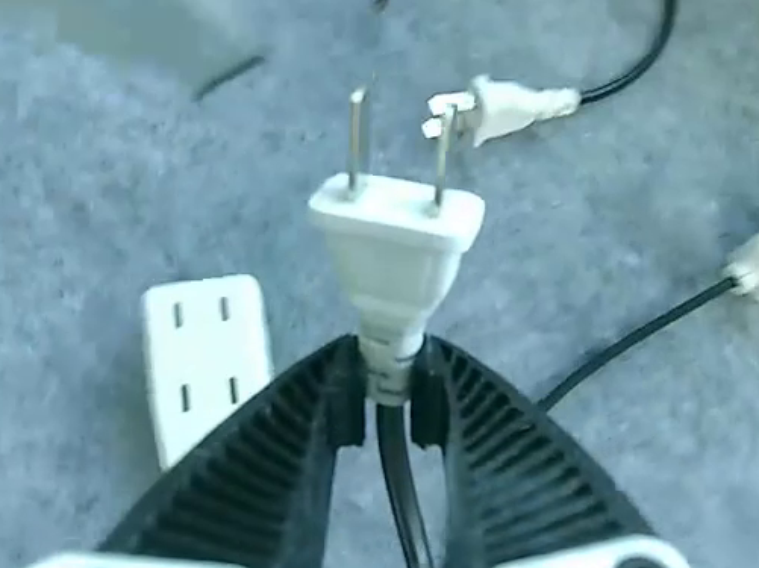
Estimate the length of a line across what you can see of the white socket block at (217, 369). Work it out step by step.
Physical span ≈ 3.1 cm
Edge pixels: (146, 379), (272, 362)
Apparent span = sqrt((272 - 146)^2 + (379 - 362)^2) = 127 px
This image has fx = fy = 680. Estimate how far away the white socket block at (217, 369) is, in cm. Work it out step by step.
Depth = focal length * physical span / apparent span = 680 * 3.1 / 127 = 16.6 cm
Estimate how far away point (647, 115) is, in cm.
24.1
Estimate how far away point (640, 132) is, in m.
0.24
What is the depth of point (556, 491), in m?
0.09
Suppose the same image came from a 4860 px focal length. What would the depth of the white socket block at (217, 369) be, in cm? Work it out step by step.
Depth = focal length * physical span / apparent span = 4860 * 3.1 / 127 = 118.6 cm
